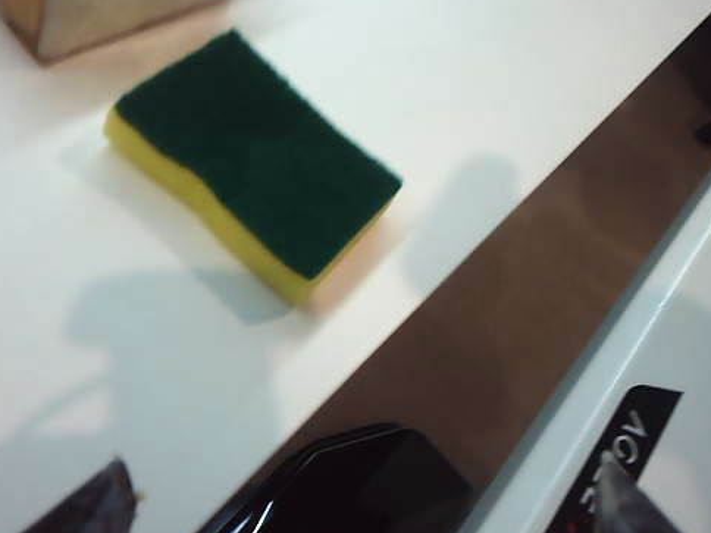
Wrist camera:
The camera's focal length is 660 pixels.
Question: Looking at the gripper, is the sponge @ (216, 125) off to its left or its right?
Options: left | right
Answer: left

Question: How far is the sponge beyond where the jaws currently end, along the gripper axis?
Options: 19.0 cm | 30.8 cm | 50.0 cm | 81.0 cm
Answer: 19.0 cm

